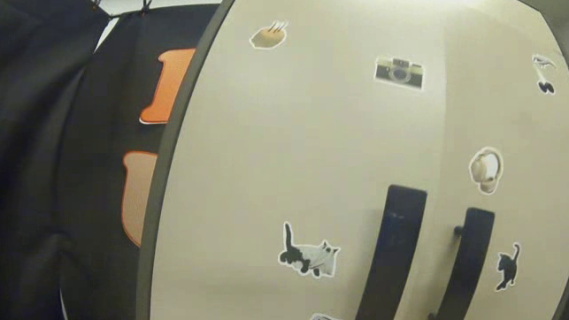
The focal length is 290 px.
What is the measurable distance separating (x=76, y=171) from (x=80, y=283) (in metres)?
0.41

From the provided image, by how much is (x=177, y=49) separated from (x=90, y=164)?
0.51 meters

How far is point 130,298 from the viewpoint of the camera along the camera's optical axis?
0.68 meters

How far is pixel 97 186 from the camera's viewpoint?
0.73 meters

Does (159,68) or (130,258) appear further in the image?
(159,68)

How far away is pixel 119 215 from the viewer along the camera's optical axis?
0.72 m

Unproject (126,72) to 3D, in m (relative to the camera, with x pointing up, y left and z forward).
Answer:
(0.372, 0.538, 0.834)

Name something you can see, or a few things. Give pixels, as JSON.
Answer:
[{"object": "tall pale cabinet", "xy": [291, 175]}]

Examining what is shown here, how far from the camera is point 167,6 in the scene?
0.96 meters

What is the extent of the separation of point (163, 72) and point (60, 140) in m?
0.42

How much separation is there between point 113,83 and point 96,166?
333mm

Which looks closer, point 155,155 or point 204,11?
point 155,155

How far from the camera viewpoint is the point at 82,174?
2.376 ft

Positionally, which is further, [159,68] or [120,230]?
[159,68]

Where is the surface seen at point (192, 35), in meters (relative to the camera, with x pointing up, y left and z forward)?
(0.507, 0.316, 0.870)

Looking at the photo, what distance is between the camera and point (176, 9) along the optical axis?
3.098ft

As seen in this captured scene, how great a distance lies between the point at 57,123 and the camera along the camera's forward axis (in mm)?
693

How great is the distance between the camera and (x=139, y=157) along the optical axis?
73.7 cm
